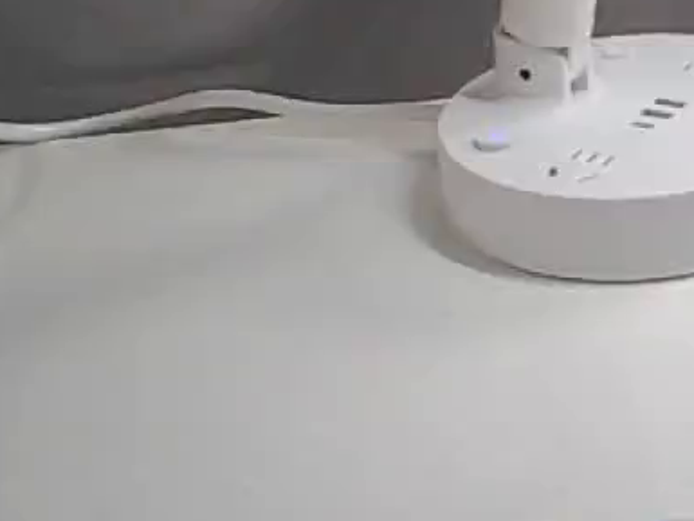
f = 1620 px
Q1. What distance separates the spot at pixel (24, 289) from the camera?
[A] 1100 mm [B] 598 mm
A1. B

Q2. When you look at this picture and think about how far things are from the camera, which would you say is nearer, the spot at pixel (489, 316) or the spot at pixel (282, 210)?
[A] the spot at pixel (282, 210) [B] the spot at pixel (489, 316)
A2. B

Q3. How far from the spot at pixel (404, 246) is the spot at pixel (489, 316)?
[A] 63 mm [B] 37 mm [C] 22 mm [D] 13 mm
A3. A

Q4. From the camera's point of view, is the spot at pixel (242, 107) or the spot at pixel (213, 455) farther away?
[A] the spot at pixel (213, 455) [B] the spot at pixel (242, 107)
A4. B

